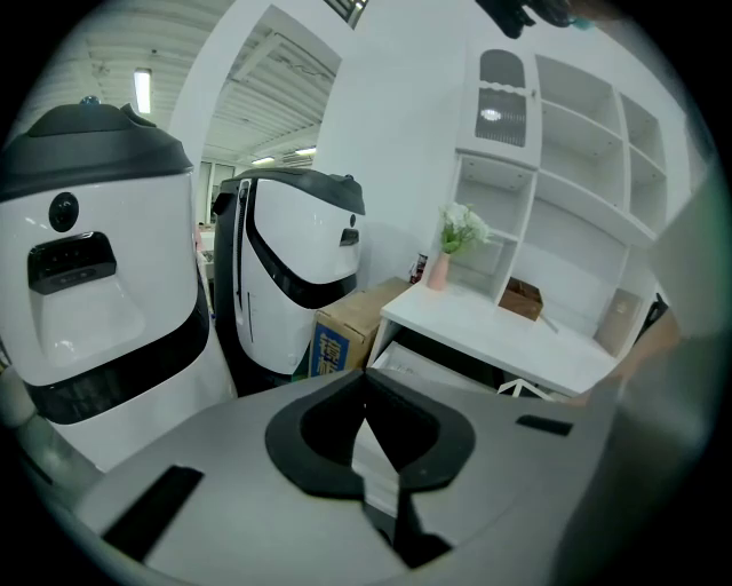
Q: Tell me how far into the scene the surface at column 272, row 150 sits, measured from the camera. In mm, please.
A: About 2855 millimetres.
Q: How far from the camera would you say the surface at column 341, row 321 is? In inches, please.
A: Estimated at 16.0 inches.
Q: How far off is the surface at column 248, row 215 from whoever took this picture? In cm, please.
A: The camera is 51.6 centimetres from the surface at column 248, row 215.
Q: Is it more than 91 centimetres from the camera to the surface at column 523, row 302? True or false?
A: false
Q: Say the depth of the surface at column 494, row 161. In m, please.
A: 0.418 metres.
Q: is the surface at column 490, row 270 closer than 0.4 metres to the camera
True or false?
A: false
